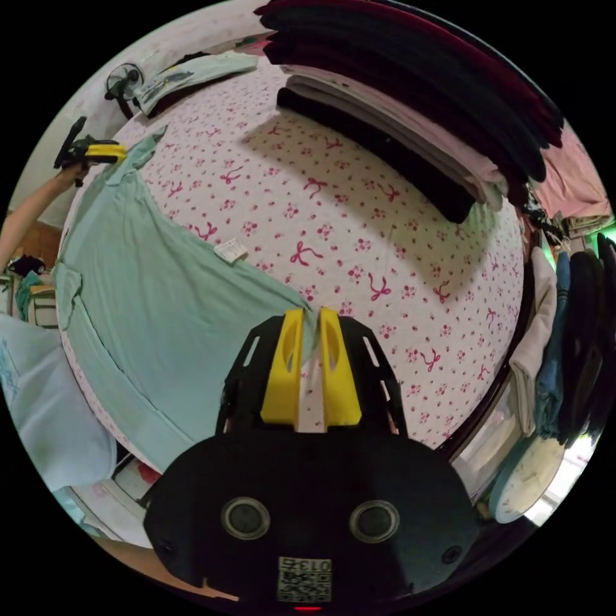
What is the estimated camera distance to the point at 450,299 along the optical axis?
0.190 meters

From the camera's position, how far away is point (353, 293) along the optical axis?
0.612 ft

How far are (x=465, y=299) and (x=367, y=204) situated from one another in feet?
0.600

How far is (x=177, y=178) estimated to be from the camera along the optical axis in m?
0.181

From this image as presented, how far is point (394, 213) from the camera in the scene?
0.189 m

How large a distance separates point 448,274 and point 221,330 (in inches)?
11.25

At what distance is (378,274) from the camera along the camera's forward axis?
188 mm

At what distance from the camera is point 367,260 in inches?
7.38

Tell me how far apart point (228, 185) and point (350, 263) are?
18.4 cm

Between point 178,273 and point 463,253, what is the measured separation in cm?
38.0

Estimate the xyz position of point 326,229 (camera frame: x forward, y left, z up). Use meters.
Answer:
(0.186, -0.020, 0.093)

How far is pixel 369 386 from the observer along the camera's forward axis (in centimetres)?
6.9

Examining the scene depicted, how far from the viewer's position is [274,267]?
18.4 cm

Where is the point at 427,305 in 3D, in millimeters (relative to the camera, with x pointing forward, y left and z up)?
(189, -141, 10)

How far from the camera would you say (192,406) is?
0.580 ft

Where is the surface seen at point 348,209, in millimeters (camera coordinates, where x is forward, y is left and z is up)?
(188, -46, 121)

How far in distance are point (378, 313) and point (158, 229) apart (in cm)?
30.5

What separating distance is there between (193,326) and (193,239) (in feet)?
0.344
